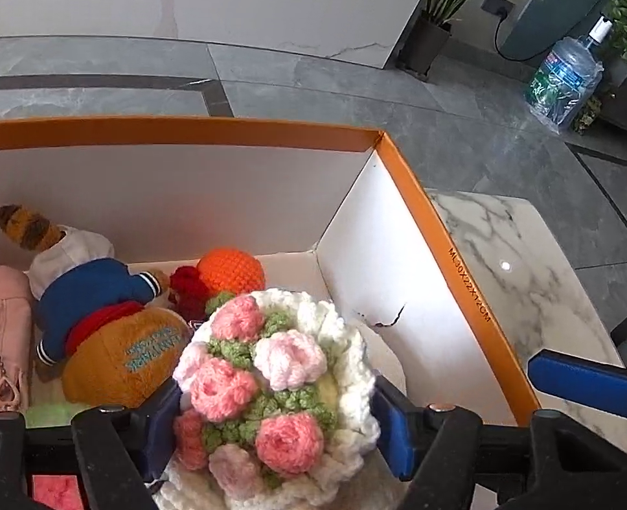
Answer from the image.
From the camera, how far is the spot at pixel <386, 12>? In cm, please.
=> Roughly 137.3 cm.
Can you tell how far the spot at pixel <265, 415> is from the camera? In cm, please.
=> Roughly 11.3 cm.
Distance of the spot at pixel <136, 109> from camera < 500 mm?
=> Nope.
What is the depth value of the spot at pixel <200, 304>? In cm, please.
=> Roughly 25.1 cm.
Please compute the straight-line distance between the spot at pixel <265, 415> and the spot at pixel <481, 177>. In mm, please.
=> Roughly 1384 mm.
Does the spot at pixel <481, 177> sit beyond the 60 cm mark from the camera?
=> Yep.
